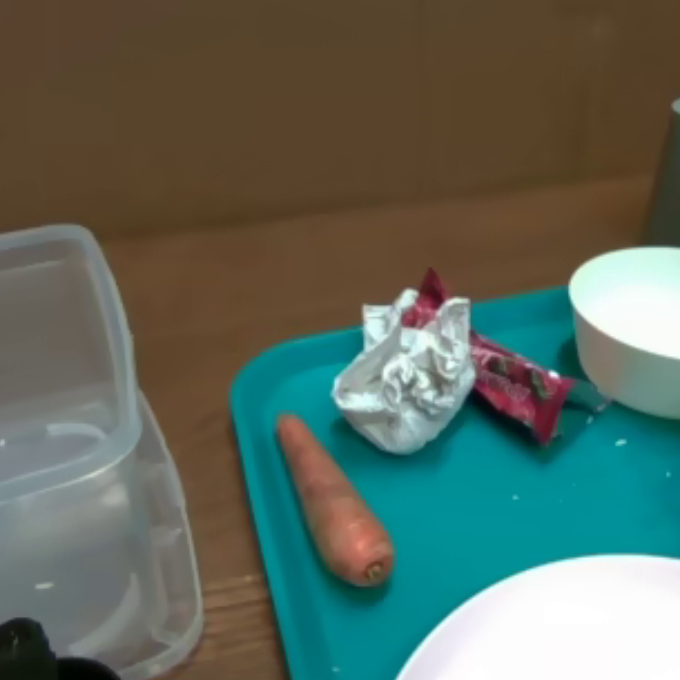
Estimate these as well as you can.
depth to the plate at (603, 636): 10.4 in
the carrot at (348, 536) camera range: 11.4 in
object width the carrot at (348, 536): 1.0 in
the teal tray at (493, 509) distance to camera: 13.0 in
